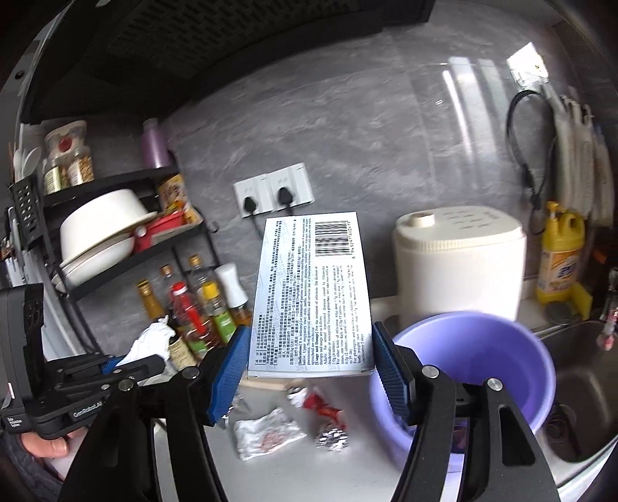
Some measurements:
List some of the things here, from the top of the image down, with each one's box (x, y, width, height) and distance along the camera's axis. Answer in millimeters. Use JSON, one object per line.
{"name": "purple bottle", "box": [141, 118, 30, 50], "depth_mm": 454}
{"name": "white plastic container", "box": [394, 206, 132, 123], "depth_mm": 229}
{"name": "glass sauce bottle", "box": [202, 282, 34, 62], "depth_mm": 545}
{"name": "crumpled plastic wrapper", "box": [287, 387, 61, 64], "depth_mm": 264}
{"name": "crumpled plastic wrapper", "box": [217, 392, 33, 38], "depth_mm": 394}
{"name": "crumpled plastic wrapper", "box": [234, 408, 72, 52], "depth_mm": 316}
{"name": "crumpled foil wrapper", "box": [315, 424, 33, 27], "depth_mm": 263}

